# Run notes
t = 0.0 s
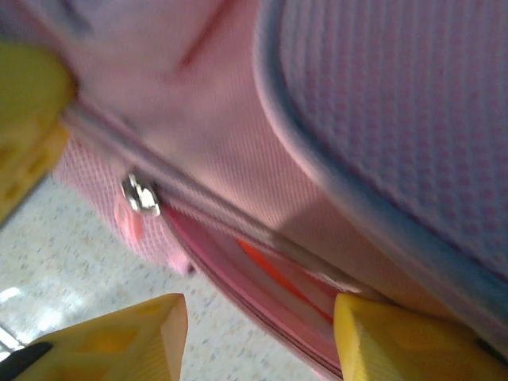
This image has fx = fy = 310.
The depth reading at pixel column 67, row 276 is 25.4cm.
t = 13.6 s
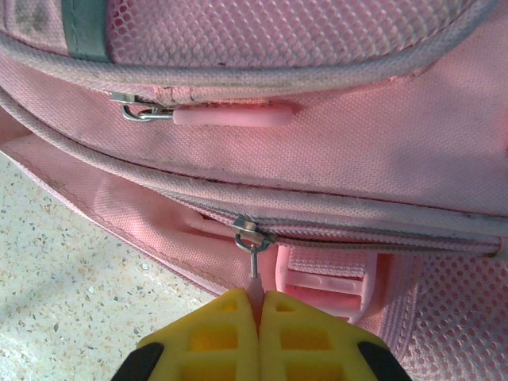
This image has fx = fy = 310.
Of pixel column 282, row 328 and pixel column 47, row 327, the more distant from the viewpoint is pixel column 47, row 327.
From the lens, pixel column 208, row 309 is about 7.8cm away.
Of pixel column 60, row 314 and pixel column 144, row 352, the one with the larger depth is pixel column 60, row 314.
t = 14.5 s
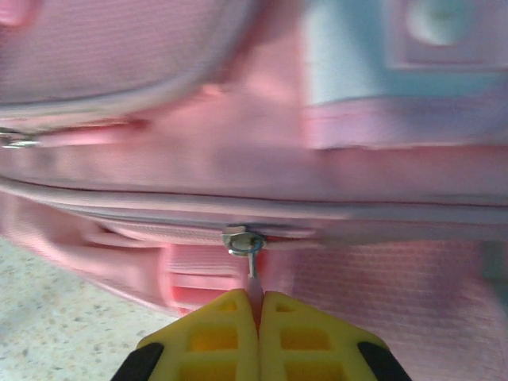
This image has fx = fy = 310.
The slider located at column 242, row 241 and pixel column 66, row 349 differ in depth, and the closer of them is the slider located at column 242, row 241.
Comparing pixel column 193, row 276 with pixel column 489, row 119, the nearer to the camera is pixel column 489, row 119.
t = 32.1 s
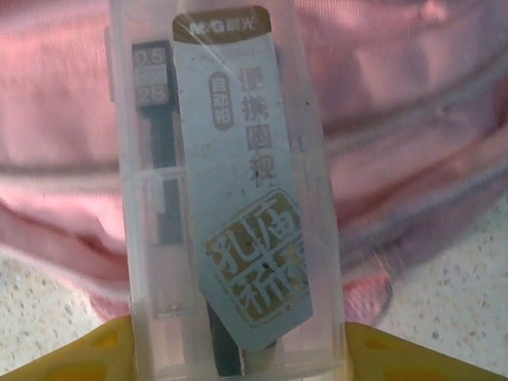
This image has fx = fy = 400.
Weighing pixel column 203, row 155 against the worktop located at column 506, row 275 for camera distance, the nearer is pixel column 203, row 155.
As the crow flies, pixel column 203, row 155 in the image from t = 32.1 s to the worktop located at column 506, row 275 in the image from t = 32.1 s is 19.1cm.
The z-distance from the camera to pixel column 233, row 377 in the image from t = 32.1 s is 8.1cm.
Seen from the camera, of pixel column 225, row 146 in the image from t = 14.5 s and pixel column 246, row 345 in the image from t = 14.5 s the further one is pixel column 225, row 146 in the image from t = 14.5 s.
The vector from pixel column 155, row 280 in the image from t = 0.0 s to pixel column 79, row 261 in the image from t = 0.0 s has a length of 7.4cm.
